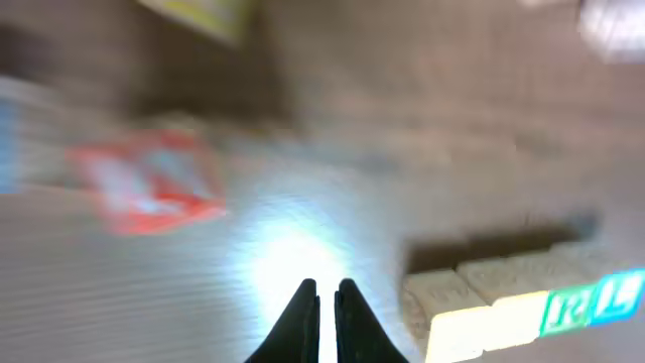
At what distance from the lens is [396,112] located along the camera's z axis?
0.458ft

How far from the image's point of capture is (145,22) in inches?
4.33

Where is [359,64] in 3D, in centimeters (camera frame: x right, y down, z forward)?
(1.4, -4.7, 13.0)

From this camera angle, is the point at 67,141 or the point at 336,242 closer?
the point at 67,141

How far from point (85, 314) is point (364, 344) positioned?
13.7cm

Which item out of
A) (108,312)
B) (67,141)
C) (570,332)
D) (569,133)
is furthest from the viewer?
(570,332)

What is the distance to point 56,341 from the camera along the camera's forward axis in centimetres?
13.9

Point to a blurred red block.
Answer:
[151,182]

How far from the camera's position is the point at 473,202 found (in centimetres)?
16.3

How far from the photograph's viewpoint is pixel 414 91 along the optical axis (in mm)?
138

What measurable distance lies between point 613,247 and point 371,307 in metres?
0.155

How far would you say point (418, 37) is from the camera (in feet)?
0.431

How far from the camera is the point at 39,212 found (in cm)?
12.1

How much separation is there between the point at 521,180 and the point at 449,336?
8.5 centimetres

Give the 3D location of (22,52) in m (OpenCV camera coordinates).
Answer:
(-0.098, -0.042, 0.105)

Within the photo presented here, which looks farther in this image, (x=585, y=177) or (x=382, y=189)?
(x=585, y=177)

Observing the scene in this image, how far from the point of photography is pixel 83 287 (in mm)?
134
